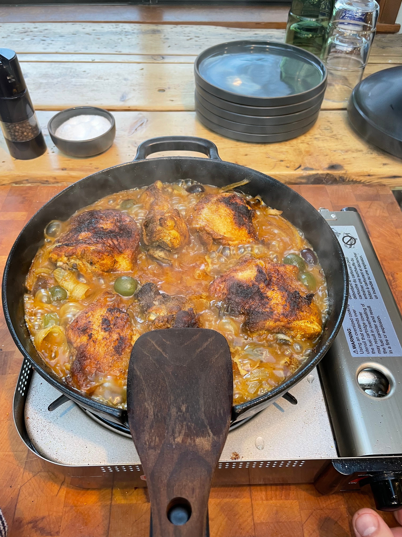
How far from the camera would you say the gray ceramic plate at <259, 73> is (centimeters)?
~73.9 cm

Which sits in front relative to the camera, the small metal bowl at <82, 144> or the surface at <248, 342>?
the surface at <248, 342>

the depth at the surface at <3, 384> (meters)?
~0.531 m

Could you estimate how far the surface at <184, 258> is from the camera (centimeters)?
~52.7 cm

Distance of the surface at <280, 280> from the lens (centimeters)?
~48.7 cm

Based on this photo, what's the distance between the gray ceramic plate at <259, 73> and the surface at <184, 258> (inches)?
~14.8 in

